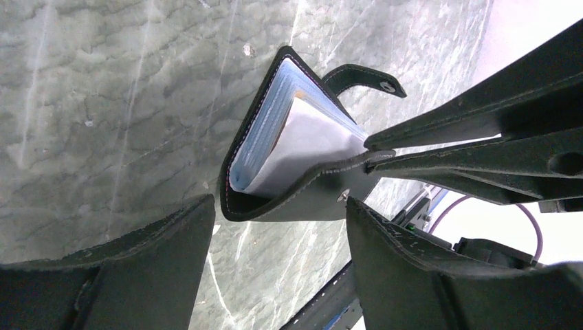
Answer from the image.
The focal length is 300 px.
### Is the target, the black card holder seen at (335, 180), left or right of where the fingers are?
Right

